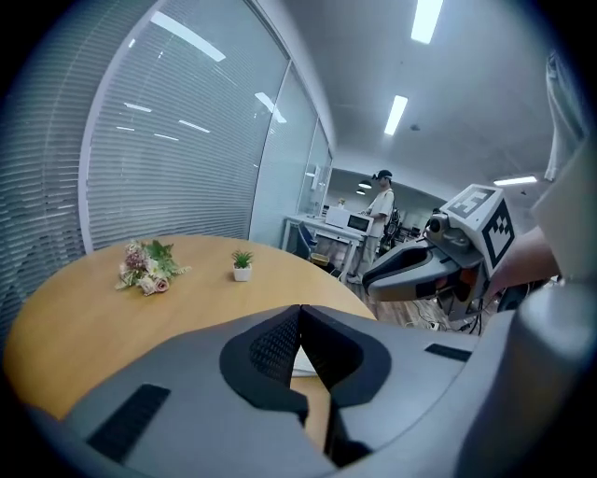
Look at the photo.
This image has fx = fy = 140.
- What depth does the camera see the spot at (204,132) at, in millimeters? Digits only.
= 590
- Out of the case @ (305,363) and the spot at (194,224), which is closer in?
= case @ (305,363)
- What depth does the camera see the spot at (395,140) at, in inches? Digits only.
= 120.3
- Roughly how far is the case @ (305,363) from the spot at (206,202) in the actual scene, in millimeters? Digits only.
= 942
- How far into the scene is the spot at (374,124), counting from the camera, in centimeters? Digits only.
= 279.0
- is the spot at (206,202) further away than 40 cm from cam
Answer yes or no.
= Yes.
